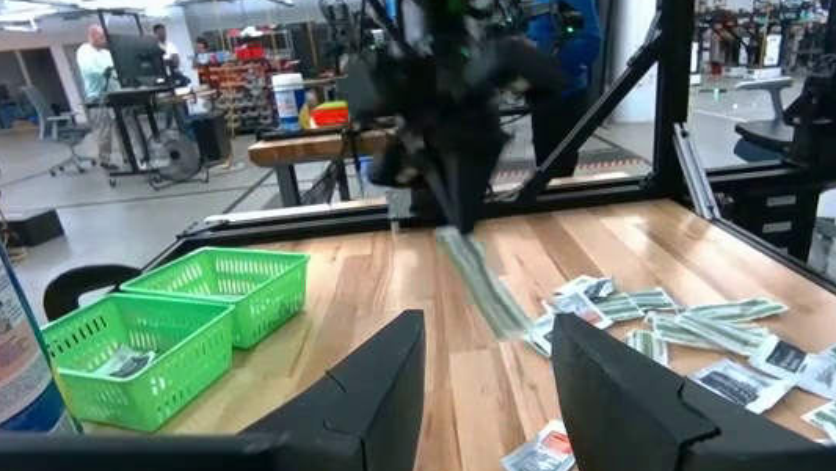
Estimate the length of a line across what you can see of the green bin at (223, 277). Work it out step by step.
True span ≈ 17.1 cm
Edge pixels: (123, 289), (302, 303)
Span in the image = √((302 − 123)² + (303 − 289)²) = 180 px
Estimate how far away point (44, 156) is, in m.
5.157
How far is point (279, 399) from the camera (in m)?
0.401
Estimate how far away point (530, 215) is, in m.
0.763
